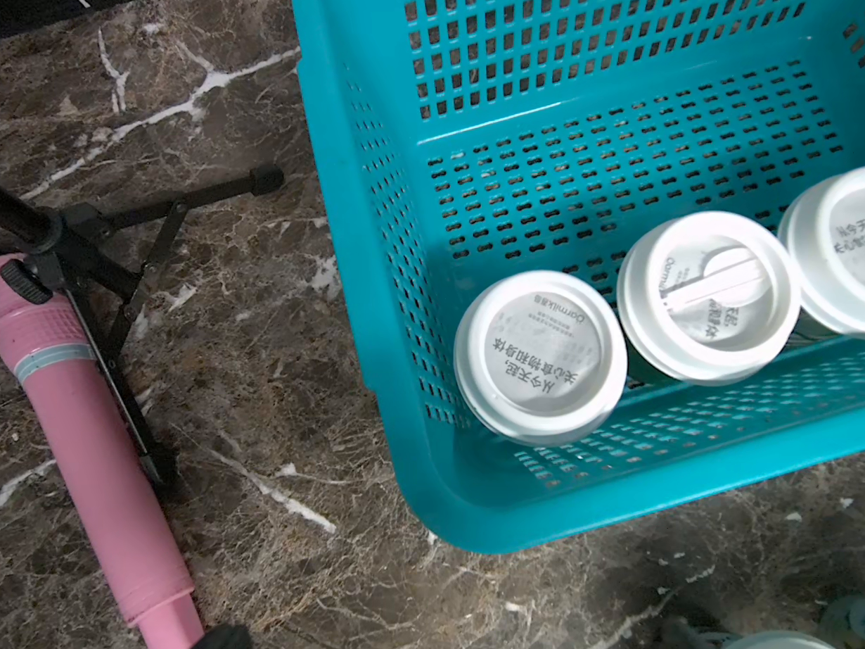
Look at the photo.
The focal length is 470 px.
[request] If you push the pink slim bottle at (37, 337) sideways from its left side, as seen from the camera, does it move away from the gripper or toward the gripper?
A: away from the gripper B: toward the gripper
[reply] B
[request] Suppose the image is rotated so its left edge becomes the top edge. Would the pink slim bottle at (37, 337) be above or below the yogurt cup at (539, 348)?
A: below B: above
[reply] B
